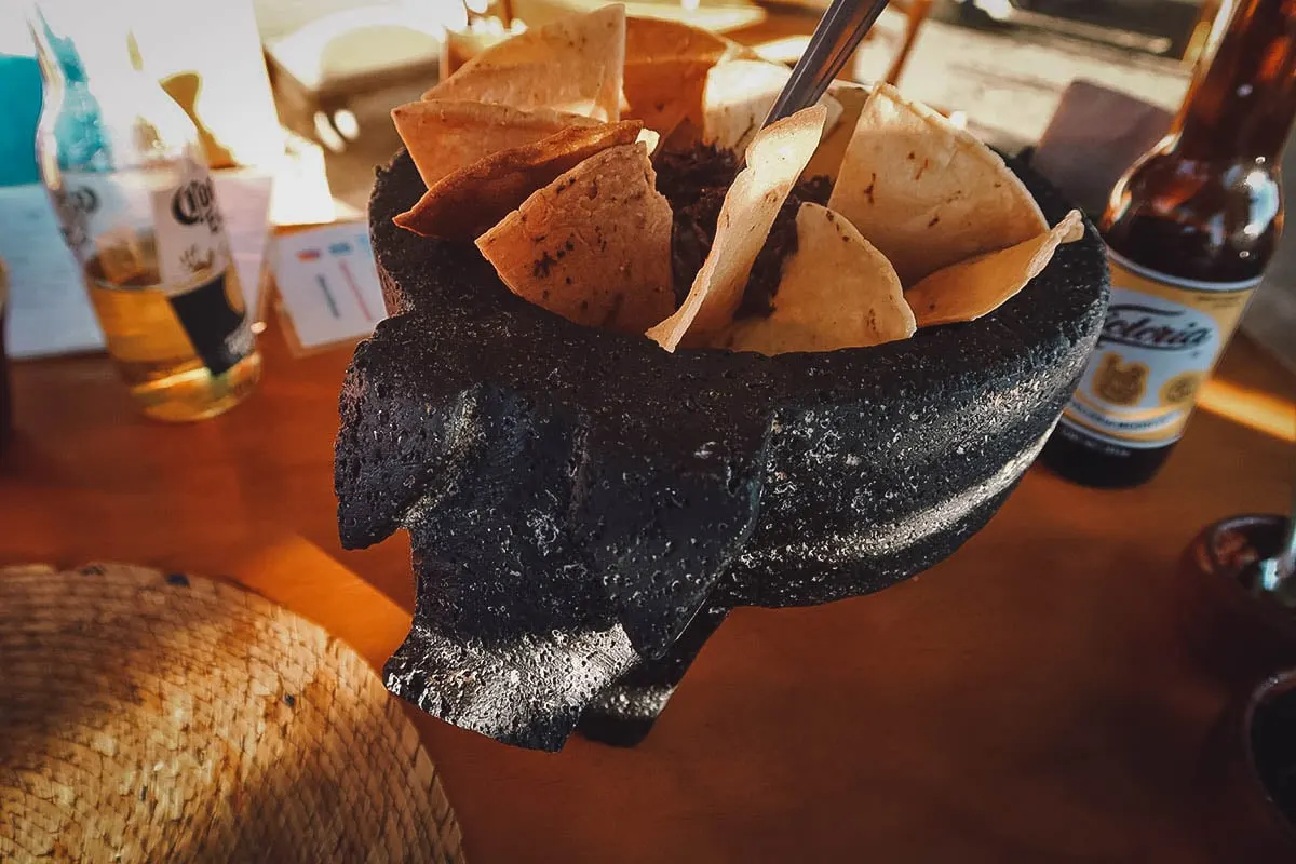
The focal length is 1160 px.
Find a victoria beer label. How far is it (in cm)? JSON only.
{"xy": [1152, 354], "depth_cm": 44.5}
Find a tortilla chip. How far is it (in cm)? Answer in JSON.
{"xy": [744, 229], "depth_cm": 28.9}
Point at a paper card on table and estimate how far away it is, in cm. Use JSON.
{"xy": [328, 284], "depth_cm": 59.8}
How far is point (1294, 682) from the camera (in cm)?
36.5
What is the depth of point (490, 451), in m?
0.273
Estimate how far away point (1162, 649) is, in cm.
43.2
